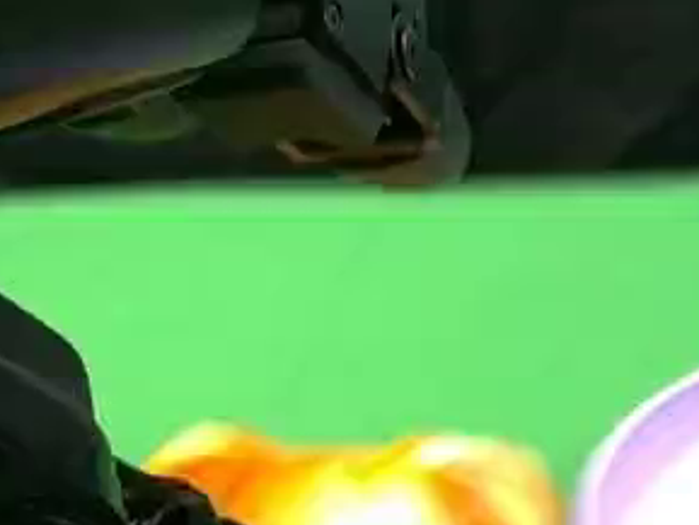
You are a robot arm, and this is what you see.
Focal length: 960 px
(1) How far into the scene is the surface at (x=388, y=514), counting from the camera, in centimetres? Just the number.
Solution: 18.5
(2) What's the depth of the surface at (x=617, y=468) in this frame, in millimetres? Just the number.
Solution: 224
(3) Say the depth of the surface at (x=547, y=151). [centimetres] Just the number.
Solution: 86.0
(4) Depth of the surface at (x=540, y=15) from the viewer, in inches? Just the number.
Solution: 32.3
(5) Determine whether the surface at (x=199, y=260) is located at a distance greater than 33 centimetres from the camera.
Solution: Yes
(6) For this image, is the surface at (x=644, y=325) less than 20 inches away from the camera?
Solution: Yes
